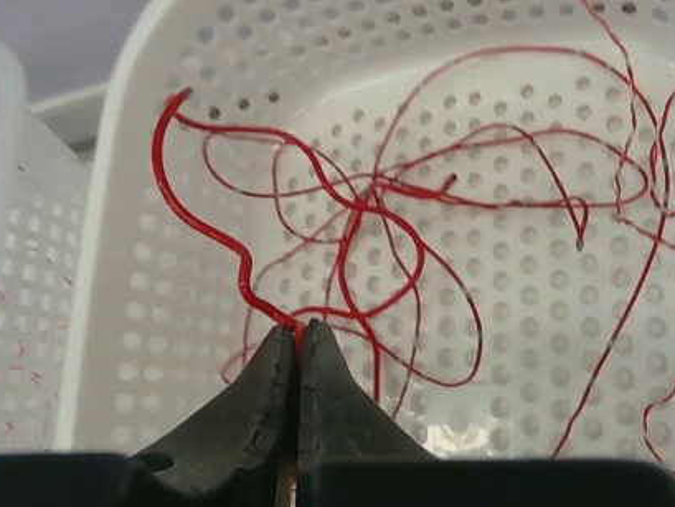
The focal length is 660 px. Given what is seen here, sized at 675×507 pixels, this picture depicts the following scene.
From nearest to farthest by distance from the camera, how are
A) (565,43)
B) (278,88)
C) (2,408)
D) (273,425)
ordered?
1. (273,425)
2. (2,408)
3. (565,43)
4. (278,88)

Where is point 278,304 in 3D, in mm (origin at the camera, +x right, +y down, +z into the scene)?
(-27, 23, 291)

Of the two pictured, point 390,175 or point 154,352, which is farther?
point 390,175

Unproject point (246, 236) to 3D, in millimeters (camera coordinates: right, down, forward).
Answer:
(-42, -8, 298)

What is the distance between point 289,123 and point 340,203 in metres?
0.05

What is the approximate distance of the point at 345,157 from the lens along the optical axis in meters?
0.29

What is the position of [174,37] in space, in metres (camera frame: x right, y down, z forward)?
(-0.064, -0.084, 0.253)

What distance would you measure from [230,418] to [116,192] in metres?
0.17

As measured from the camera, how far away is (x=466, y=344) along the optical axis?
0.25 meters

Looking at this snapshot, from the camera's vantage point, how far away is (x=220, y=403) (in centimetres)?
9.6

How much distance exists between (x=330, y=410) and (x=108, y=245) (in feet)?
0.56

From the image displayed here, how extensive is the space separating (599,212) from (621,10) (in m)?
0.07

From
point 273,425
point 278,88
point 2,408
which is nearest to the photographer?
point 273,425

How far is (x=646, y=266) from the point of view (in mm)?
231

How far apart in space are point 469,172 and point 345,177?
0.06 meters

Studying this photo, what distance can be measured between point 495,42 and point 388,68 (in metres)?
0.05

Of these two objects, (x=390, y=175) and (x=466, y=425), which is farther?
(x=390, y=175)

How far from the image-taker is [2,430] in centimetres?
23.2

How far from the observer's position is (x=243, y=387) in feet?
0.34

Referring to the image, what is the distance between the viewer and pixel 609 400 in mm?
229

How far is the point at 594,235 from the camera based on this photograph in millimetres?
241

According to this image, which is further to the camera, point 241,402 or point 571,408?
point 571,408

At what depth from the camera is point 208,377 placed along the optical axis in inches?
10.97
